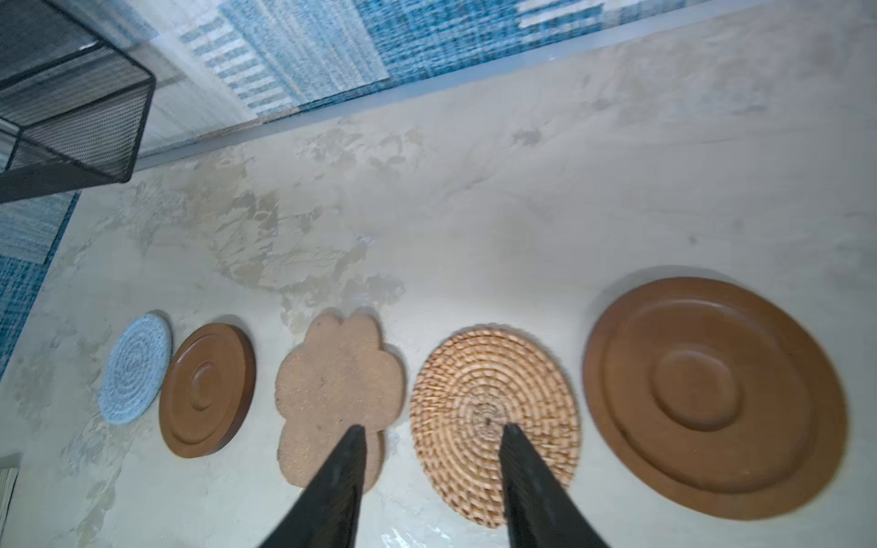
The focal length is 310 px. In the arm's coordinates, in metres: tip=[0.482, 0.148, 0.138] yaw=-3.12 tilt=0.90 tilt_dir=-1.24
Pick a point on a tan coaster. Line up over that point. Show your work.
Tan coaster: pixel (488, 381)
Going straight down, the gripper lands at: (495, 422)
Gap right in the picture ≈ -0.003 m
Gap up in the picture ≈ 0.023 m
Picture right, in the arm's axes = (cos(yaw), sin(yaw)) = (cos(-3.12), sin(-3.12)) = (-1.000, -0.022)
Picture up, in the arm's axes = (-sin(yaw), cos(yaw)) = (0.022, -1.000)
Move = gap right · picture right + gap up · picture up = -0.003 · (-1.000, -0.022) + 0.023 · (0.022, -1.000) = (0.004, -0.023) m
Goal = tip + move = (0.482, 0.148) + (0.004, -0.023) = (0.486, 0.125) m
Length of the move = √(0.004² + (-0.023)²) = 0.023 m
Lined up before moving (within 0.02 m)? 0.023 ≥ 0.02, so no
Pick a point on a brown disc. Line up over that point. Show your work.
Brown disc: pixel (717, 404)
Going straight down, the gripper lands at: (495, 422)
Gap right in the picture ≈ 0.114 m
Gap up in the picture ≈ 0.010 m
Picture right, in the arm's axes = (cos(yaw), sin(yaw)) = (cos(-3.12), sin(-3.12)) = (-1.000, -0.022)
Picture up, in the arm's axes = (-sin(yaw), cos(yaw)) = (0.022, -1.000)
Move = gap right · picture right + gap up · picture up = 0.114 · (-1.000, -0.022) + 0.010 · (0.022, -1.000) = (-0.114, -0.013) m
Goal = tip + move = (0.482, 0.148) + (-0.114, -0.013) = (0.368, 0.135) m
Length of the move = √((-0.114)² + (-0.013)²) = 0.115 m
Lined up before moving (within 0.02 m)? 0.115 ≥ 0.02, so no
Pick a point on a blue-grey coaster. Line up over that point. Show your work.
Blue-grey coaster: pixel (138, 360)
Going straight down, the gripper lands at: (495, 422)
Gap right in the picture ≈ -0.381 m
Gap up in the picture ≈ 0.050 m
Picture right, in the arm's axes = (cos(yaw), sin(yaw)) = (cos(-3.12), sin(-3.12)) = (-1.000, -0.022)
Picture up, in the arm's axes = (-sin(yaw), cos(yaw)) = (0.022, -1.000)
Move = gap right · picture right + gap up · picture up = -0.381 · (-1.000, -0.022) + 0.050 · (0.022, -1.000) = (0.382, -0.042) m
Goal = tip + move = (0.482, 0.148) + (0.382, -0.042) = (0.864, 0.106) m
Length of the move = √(0.382² + (-0.042)²) = 0.384 m
Lined up before moving (within 0.02 m)? 0.384 ≥ 0.02, so no
